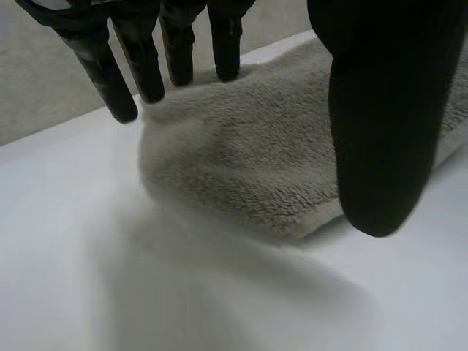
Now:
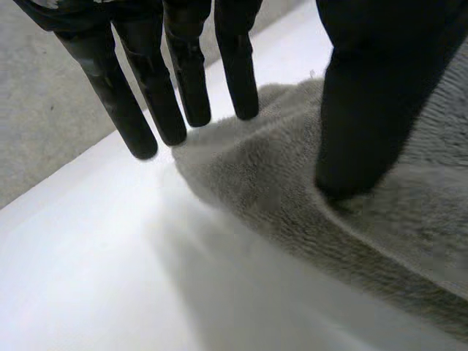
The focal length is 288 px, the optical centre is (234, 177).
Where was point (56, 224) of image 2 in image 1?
out of view
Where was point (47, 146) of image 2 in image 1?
out of view
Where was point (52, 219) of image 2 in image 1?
out of view
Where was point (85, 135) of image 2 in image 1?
[18, 125]
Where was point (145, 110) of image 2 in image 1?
[93, 112]
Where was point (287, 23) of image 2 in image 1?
[249, 58]
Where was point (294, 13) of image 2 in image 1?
[258, 52]
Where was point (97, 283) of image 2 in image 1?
out of view
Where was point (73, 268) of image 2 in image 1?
out of view
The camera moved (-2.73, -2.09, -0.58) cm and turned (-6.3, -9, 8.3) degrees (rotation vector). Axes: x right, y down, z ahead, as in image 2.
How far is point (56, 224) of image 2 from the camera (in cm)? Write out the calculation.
Same point in image 1: out of view, so can't triangulate
Depth by eye ≈ 37.7 cm
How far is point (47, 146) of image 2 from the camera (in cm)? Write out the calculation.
Same point in image 1: out of view, so can't triangulate
Depth by eye ≈ 56.0 cm
